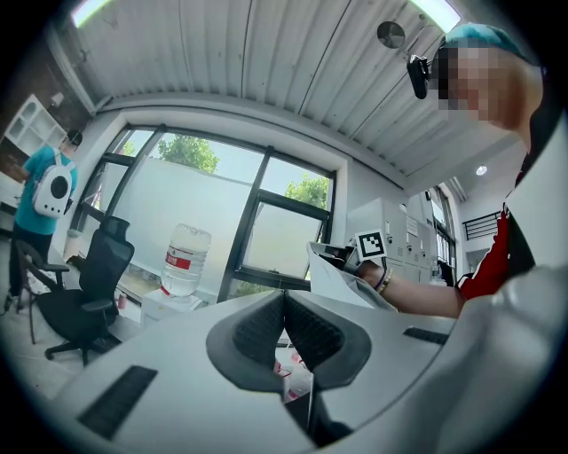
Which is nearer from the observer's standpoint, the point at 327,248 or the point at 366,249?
the point at 366,249

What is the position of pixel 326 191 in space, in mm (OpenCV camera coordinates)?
(601, -495, 1873)

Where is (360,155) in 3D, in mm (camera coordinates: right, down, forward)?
(1061, -985, 1604)

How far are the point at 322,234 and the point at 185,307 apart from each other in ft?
4.952

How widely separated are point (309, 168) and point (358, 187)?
2.443 feet

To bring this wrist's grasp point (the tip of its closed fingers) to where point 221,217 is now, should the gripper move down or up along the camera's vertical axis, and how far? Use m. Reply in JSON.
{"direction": "up", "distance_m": 0.148}

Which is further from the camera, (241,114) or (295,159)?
(295,159)

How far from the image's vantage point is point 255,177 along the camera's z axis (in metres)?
1.489

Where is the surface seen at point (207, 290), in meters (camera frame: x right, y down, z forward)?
(-0.837, 0.699, 1.251)

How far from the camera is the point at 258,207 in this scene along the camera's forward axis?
1.543 m

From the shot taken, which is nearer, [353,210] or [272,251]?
[353,210]

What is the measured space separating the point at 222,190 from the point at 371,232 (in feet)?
5.343

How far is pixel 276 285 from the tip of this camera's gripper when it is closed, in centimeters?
133.3

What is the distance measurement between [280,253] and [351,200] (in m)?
1.063

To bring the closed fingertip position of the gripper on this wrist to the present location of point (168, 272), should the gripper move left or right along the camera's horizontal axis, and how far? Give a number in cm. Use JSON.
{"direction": "left", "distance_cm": 70.9}

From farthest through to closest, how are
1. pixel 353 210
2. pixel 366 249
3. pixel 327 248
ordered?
pixel 353 210, pixel 327 248, pixel 366 249

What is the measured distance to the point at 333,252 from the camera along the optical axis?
1.104 feet

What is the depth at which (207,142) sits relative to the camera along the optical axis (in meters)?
1.614

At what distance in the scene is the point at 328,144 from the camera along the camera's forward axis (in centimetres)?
159.7

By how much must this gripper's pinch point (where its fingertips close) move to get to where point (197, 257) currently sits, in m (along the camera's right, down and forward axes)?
(-0.552, 0.145, 0.630)

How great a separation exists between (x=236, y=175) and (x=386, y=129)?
209.3cm

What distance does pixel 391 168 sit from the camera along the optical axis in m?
1.775

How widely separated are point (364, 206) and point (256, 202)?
3.611ft

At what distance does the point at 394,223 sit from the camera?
0.933m

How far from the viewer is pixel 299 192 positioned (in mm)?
1759

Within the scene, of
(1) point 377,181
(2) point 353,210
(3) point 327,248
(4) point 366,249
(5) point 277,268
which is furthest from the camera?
(1) point 377,181

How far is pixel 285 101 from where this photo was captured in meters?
1.328
